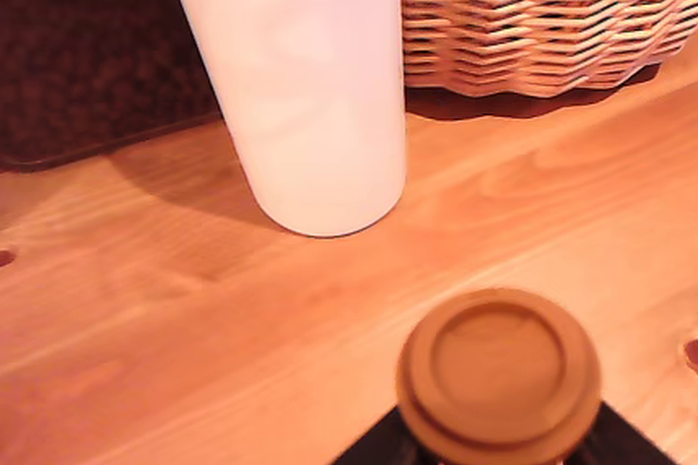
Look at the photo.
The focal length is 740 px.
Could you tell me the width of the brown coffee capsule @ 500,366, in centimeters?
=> about 2.5 cm
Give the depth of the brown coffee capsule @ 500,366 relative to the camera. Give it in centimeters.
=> about 9.6 cm
